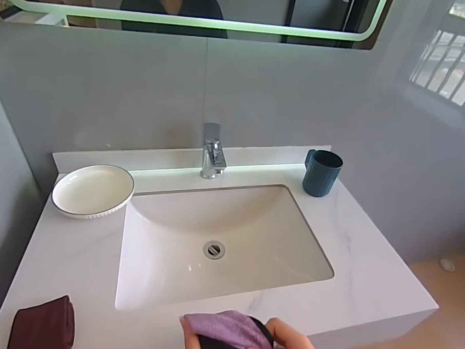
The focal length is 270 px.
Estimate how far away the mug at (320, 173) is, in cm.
75.6
